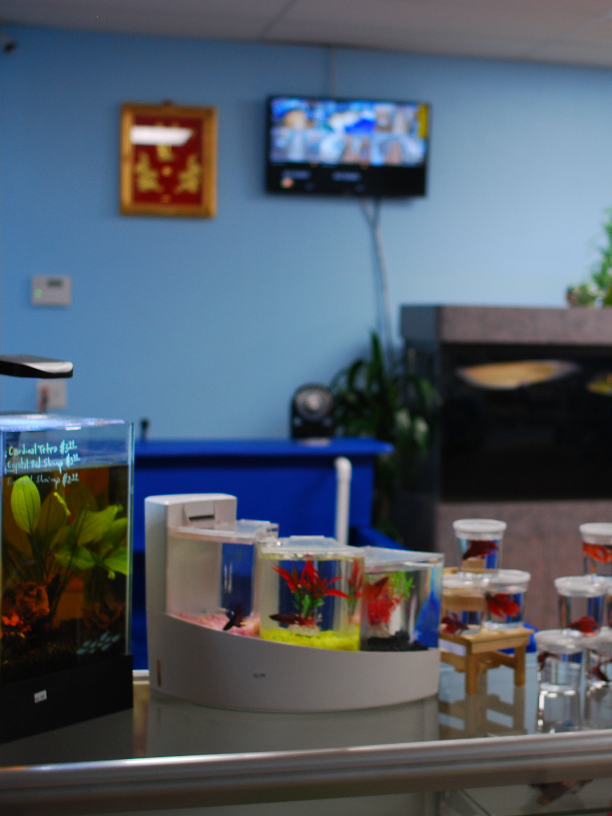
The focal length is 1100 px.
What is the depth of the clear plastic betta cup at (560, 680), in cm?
145.4
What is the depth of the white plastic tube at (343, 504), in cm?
370.1
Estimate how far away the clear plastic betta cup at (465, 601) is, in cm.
152.1
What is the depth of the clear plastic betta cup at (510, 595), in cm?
151.1
